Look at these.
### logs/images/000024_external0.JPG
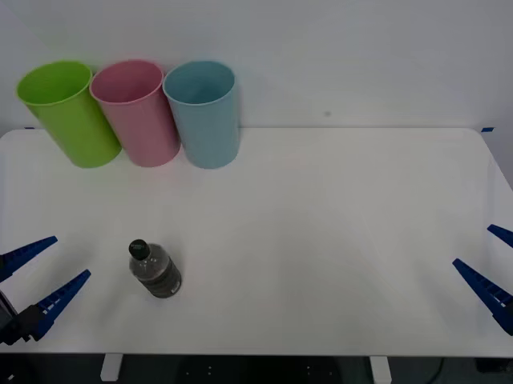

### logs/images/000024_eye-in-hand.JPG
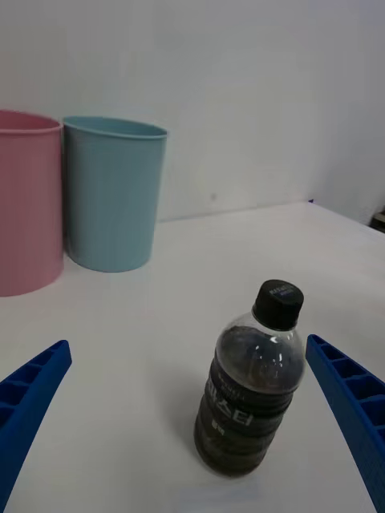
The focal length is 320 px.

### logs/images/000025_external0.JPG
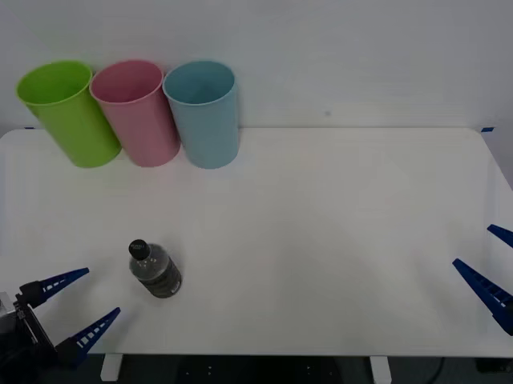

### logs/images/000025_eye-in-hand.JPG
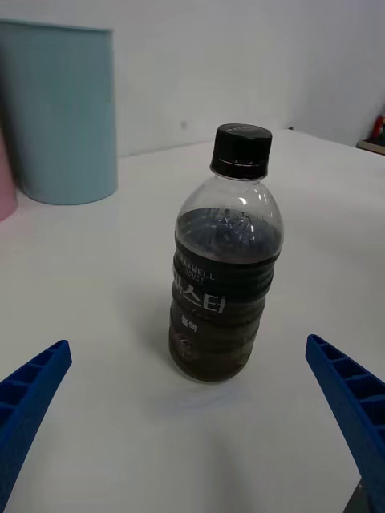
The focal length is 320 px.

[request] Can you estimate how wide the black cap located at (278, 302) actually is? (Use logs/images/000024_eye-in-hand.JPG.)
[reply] That'd be about 2.9 centimetres.
